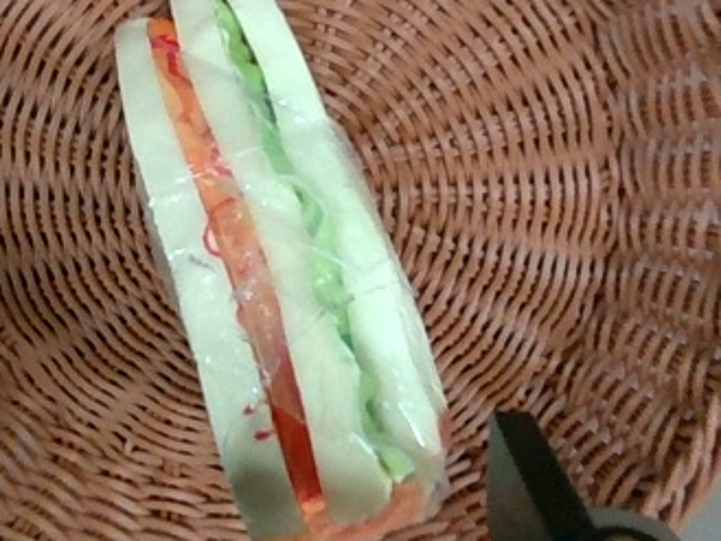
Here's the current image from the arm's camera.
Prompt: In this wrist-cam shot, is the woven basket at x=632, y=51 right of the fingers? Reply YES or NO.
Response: YES.

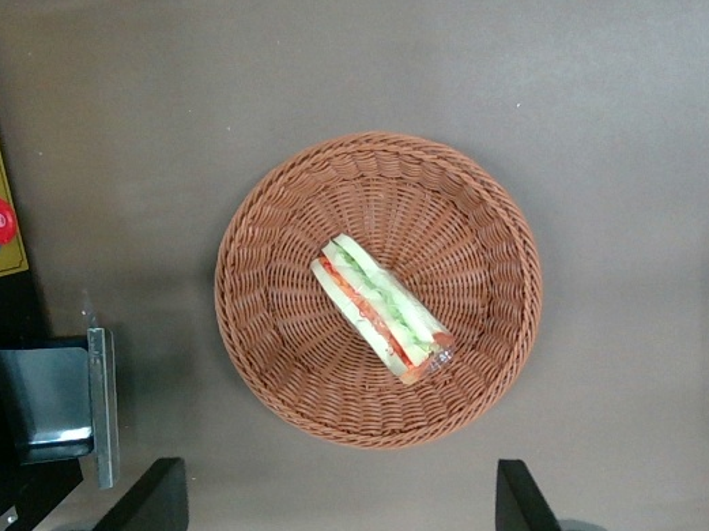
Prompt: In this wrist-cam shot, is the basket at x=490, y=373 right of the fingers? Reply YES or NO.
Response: YES.

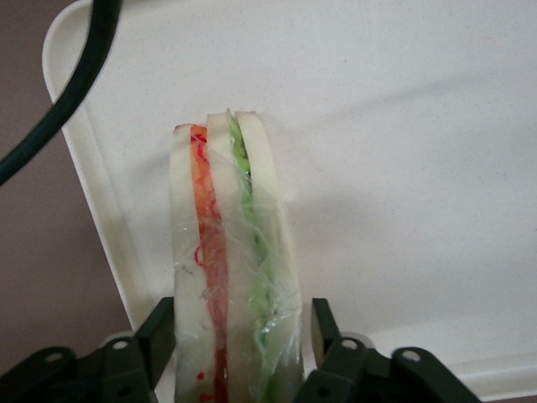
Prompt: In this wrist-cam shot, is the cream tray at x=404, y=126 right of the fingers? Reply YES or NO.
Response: YES.

